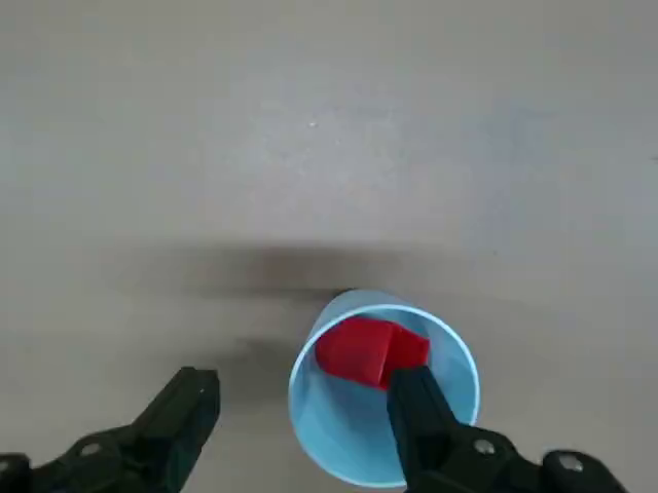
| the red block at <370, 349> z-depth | 18.8 centimetres |
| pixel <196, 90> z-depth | 21.9 centimetres |
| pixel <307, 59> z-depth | 22.0 centimetres |
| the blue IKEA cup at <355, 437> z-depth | 18.5 centimetres |
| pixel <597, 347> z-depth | 24.7 centimetres |
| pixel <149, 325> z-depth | 23.1 centimetres |
